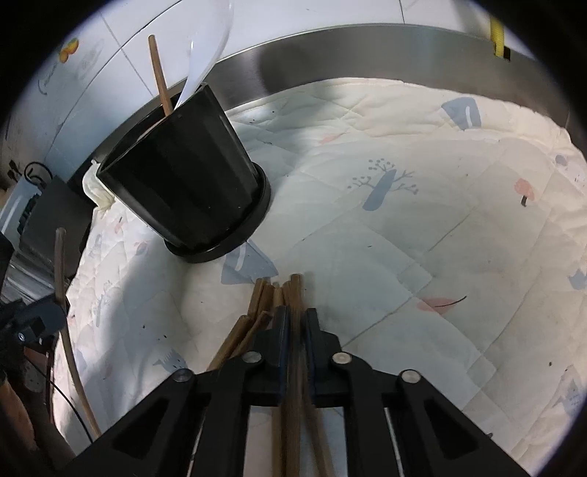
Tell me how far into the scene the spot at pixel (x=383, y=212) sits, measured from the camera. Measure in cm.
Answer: It's about 14.8 cm away.
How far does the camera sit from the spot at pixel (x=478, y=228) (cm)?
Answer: I'd estimate 11.8 cm.
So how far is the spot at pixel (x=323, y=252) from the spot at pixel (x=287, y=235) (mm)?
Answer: It comes to 31 mm.
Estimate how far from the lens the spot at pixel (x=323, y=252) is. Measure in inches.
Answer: The camera is 5.8 in from the spot at pixel (x=323, y=252).
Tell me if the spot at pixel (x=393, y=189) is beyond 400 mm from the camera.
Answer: no
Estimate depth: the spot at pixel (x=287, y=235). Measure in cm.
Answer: It's 16.4 cm away.
